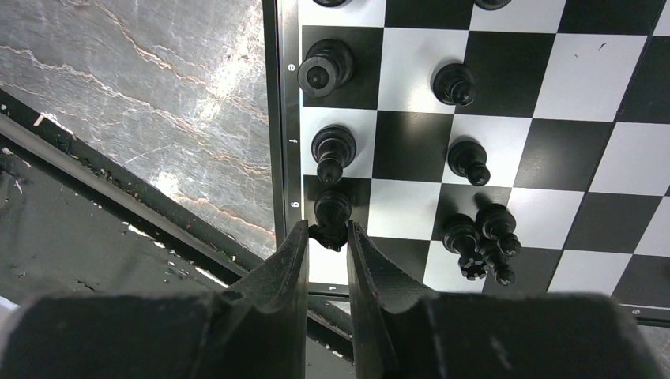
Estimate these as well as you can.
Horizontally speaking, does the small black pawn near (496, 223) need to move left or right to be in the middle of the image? Left.
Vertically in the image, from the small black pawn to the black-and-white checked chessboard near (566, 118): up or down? Up.
